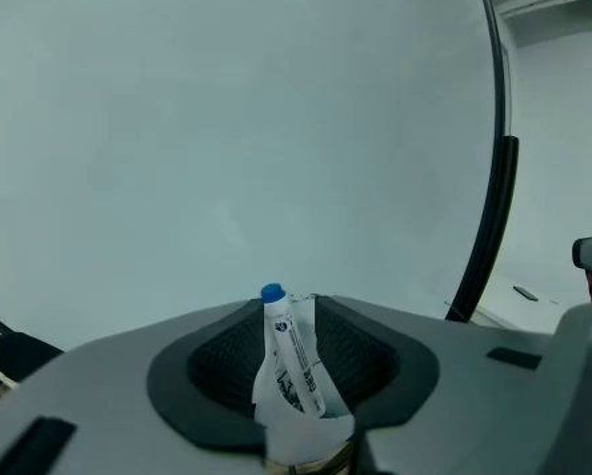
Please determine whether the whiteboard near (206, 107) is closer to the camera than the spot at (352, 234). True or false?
true
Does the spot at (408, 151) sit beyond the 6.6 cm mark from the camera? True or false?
true
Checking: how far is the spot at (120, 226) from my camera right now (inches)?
It's roughly 4 in from the lens.
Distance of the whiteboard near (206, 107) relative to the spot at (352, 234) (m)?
I'd say 0.13 m.
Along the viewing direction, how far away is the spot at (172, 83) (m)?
About 0.08 m.
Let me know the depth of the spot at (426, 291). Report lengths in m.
Depth: 0.18 m.
